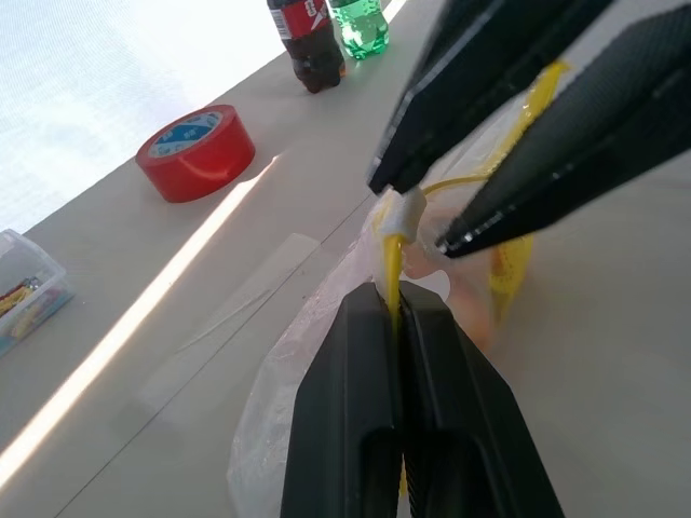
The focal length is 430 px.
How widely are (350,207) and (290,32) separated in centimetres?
26.7

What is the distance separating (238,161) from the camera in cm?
44.4

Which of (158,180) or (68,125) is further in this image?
(68,125)

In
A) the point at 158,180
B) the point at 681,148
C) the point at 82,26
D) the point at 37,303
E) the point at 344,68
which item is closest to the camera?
the point at 681,148

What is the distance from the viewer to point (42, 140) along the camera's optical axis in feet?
2.26

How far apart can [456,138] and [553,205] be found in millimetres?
20

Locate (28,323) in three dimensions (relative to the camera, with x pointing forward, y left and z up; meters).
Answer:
(0.354, 0.264, -0.051)

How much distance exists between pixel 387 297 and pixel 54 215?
605 millimetres

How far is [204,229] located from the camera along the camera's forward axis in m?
0.39

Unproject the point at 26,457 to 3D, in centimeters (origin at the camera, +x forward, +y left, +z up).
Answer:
(26.1, 19.6, -12.0)

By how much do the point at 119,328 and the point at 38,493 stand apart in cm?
11.7

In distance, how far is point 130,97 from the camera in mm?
758

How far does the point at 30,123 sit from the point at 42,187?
0.10 m

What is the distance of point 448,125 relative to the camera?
0.07 metres

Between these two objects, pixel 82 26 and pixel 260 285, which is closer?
pixel 260 285

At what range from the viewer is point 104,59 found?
711mm

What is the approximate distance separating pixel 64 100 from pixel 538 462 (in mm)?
850

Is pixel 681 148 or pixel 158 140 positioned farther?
pixel 158 140

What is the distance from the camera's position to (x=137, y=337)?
12.19 inches

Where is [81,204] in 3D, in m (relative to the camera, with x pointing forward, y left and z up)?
(0.543, 0.336, 0.075)

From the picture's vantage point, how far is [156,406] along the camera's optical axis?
25.4 cm

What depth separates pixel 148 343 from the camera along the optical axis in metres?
0.30

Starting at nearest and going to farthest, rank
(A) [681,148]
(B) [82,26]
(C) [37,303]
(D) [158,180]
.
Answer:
(A) [681,148], (C) [37,303], (D) [158,180], (B) [82,26]
